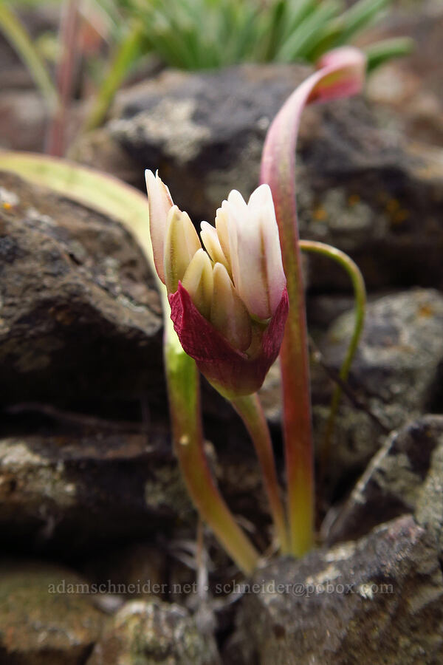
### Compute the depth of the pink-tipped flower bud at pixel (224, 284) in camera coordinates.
In camera coordinates, the pink-tipped flower bud at pixel (224, 284) has a depth of 5.8 cm.

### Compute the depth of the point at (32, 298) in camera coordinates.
In camera coordinates, the point at (32, 298) has a depth of 8.1 cm.

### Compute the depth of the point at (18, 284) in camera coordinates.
In camera coordinates, the point at (18, 284) has a depth of 8.1 cm.

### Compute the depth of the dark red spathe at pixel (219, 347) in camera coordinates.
In camera coordinates, the dark red spathe at pixel (219, 347) has a depth of 6.0 cm.

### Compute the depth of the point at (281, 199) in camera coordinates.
In camera coordinates, the point at (281, 199) has a depth of 7.9 cm.

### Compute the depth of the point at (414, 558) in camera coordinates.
In camera coordinates, the point at (414, 558) has a depth of 7.0 cm.

